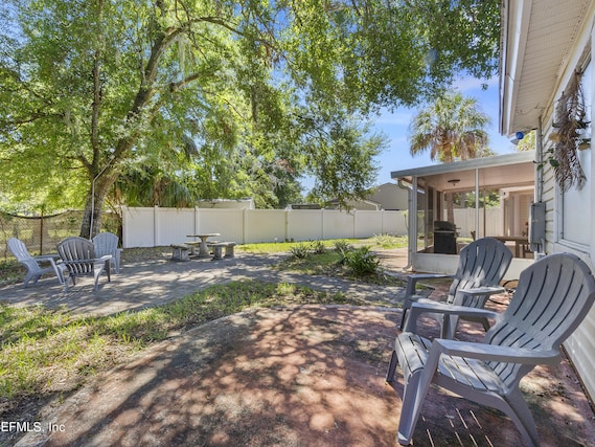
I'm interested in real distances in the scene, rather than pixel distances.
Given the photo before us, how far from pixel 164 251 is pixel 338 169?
648 centimetres

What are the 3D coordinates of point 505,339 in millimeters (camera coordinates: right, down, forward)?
(1353, 758, 2121)

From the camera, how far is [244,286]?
222 inches

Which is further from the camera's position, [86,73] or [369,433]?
[86,73]

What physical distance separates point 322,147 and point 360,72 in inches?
126

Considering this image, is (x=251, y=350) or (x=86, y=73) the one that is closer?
(x=251, y=350)

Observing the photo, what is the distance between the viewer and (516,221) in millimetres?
11603

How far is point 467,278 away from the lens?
3524 mm

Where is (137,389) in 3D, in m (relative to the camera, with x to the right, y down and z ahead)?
(-1.16, 1.20, 2.23)

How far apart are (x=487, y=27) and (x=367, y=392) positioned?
554cm

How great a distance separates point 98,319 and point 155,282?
7.70 ft

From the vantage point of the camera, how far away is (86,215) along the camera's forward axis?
825 cm

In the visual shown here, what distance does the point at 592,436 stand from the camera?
1907 mm

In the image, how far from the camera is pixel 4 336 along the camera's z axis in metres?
3.15

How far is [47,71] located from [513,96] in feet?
26.6

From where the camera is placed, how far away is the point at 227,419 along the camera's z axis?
6.37 ft

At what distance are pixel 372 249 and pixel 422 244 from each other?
4.75 m

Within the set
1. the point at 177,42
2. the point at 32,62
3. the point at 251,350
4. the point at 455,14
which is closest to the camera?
the point at 251,350

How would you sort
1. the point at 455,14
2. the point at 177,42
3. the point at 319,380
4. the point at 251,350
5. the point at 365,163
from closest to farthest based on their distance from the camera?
the point at 319,380 → the point at 251,350 → the point at 455,14 → the point at 177,42 → the point at 365,163

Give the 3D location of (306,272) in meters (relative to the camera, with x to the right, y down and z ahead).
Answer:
(0.20, 1.12, 7.21)

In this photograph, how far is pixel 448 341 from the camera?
1644 millimetres

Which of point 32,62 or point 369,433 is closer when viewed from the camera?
point 369,433

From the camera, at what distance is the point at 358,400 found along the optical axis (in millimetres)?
2186
